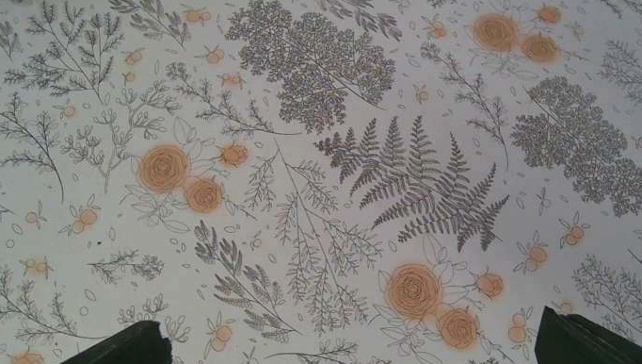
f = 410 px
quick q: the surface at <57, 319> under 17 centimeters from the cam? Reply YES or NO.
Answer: NO
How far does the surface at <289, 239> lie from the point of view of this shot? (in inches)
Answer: 12.0 inches
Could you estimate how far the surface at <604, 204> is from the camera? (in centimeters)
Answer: 29.9 centimeters
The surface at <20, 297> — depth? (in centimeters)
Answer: 30.4 centimeters
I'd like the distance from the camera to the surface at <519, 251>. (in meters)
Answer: 0.292 meters
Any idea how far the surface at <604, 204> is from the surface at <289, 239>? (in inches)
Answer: 9.8 inches
